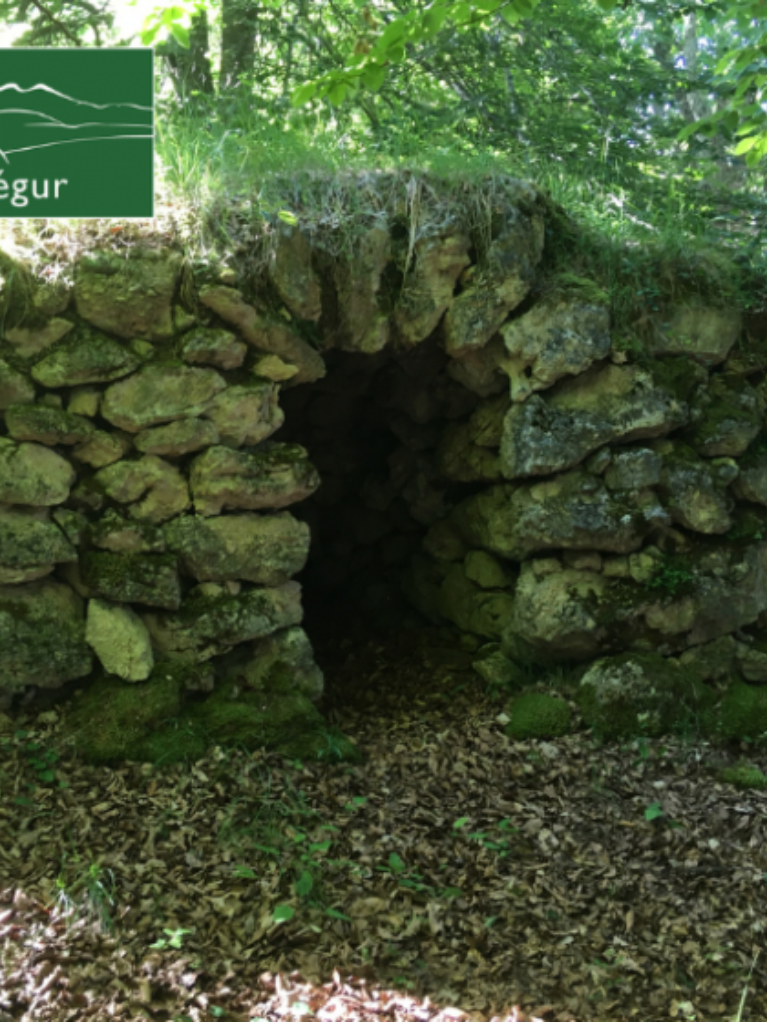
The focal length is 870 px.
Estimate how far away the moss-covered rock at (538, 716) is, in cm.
448.4
